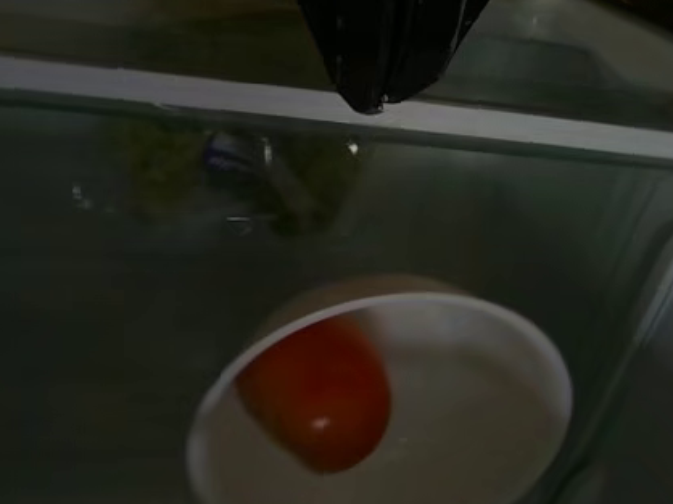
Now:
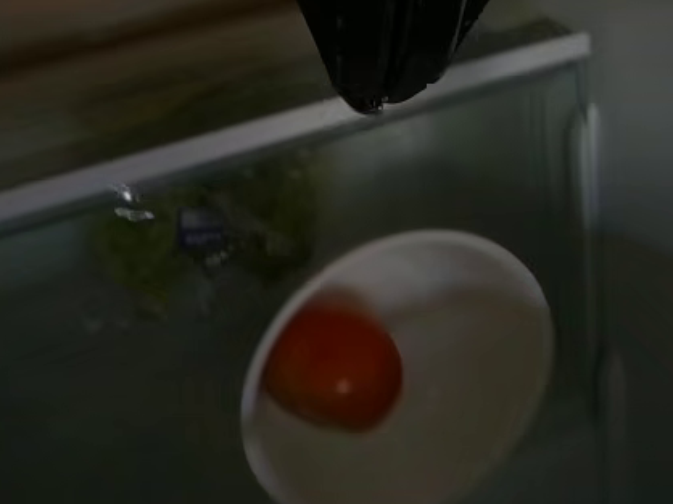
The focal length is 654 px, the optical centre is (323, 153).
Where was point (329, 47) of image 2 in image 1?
on the gripper
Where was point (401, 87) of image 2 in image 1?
on the gripper
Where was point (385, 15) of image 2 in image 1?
on the gripper
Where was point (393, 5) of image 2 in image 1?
on the gripper
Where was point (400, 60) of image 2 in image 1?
on the gripper
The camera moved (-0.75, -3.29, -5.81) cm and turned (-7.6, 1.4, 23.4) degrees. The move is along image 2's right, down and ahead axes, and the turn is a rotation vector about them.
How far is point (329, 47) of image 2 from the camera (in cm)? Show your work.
Same point in image 1: it moves with the camera, so can't triangulate
Depth: about 9.1 cm
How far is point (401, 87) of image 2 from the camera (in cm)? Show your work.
Same point in image 1: it moves with the camera, so can't triangulate
Depth: about 9.8 cm
